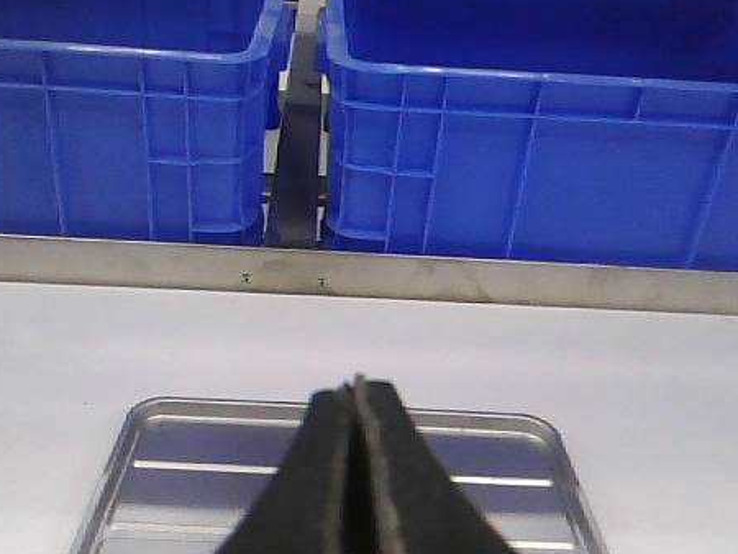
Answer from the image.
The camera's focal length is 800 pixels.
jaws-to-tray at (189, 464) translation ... Left 7.8 cm, down 18.4 cm and forward 24.1 cm.
